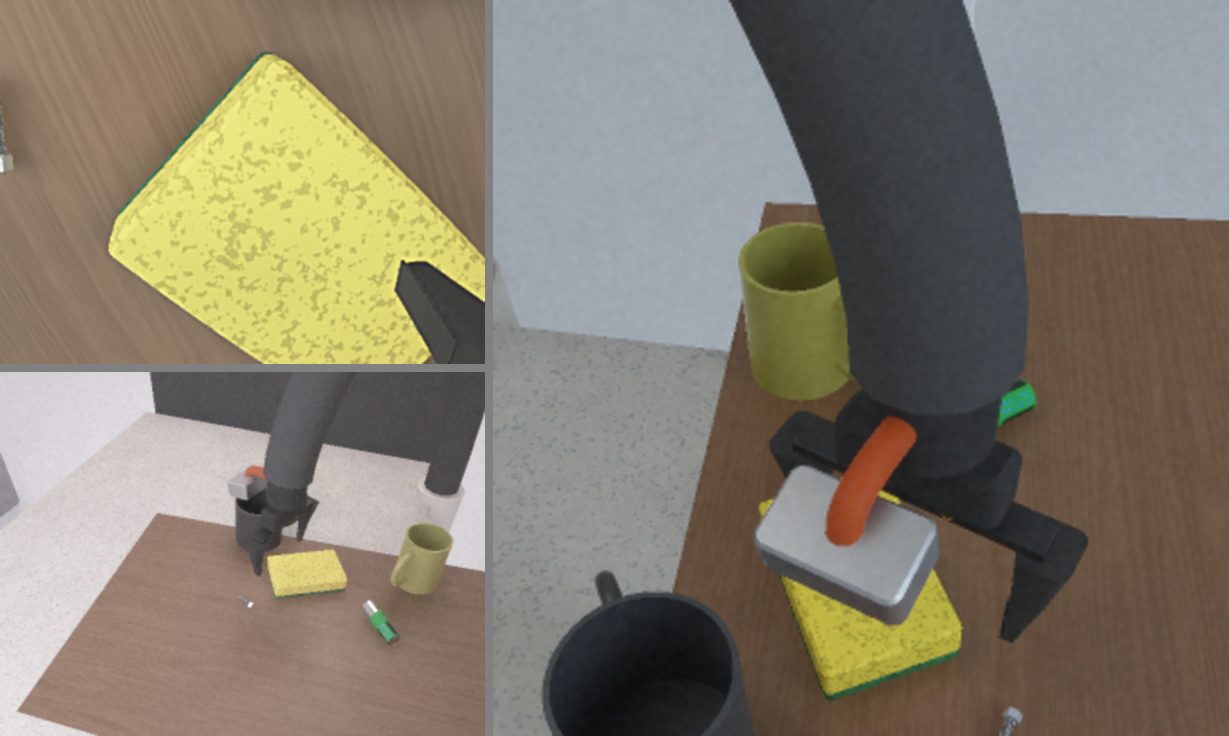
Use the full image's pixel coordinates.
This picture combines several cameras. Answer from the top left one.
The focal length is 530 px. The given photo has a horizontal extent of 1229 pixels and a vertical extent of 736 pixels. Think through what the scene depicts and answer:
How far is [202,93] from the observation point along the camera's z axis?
0.162 metres

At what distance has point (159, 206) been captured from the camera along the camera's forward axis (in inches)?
5.68

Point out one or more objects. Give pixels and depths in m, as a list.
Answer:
- sponge (293, 237): 0.152 m

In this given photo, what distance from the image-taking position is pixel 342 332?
16.6cm

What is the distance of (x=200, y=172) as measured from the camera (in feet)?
0.467

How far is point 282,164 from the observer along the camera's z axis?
0.144 m

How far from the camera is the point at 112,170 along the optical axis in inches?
6.58

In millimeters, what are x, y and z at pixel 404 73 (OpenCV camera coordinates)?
(54, -35, 167)

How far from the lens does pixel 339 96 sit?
0.167 metres

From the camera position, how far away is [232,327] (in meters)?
0.161
